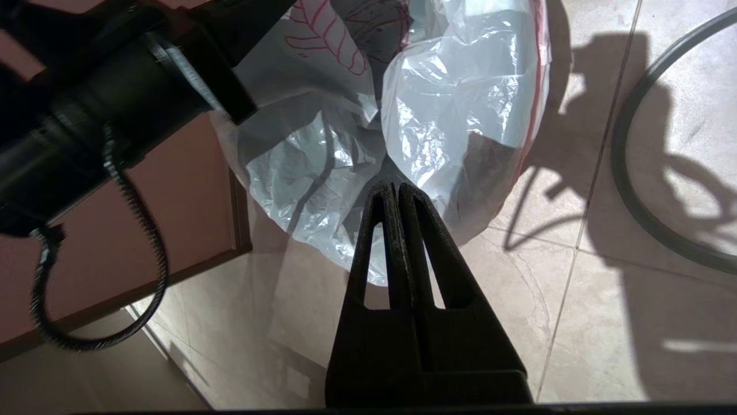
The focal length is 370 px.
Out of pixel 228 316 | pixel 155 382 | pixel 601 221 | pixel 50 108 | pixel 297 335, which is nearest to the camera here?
pixel 50 108

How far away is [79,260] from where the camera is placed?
56.1 centimetres

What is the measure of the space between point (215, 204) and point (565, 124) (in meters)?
0.621

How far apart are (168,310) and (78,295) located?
2.039 ft

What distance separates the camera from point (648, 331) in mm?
421

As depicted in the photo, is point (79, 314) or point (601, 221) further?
point (79, 314)

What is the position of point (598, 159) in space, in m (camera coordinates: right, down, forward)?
(0.254, -0.054, 0.407)

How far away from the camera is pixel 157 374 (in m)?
1.305

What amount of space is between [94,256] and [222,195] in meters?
0.238

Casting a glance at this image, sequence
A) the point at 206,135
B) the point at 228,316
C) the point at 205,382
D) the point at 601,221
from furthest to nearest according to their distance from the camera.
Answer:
the point at 205,382 → the point at 228,316 → the point at 206,135 → the point at 601,221

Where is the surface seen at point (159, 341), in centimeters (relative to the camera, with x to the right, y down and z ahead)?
(-69.9, 44.4, 124.3)

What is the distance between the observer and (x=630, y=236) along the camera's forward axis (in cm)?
40.7

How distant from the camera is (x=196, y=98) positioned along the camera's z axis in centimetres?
21.0

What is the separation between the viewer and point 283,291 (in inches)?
31.36

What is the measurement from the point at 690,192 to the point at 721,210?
0.096ft

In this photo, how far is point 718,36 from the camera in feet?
1.090

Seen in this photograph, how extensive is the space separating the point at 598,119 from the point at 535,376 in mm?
352

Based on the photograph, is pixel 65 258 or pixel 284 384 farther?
pixel 284 384

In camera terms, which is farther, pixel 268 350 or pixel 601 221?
pixel 268 350

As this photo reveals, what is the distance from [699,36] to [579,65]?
97mm

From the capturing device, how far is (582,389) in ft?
1.581

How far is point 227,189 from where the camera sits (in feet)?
2.454

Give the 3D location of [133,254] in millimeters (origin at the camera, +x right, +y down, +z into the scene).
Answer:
(-397, 77, 627)
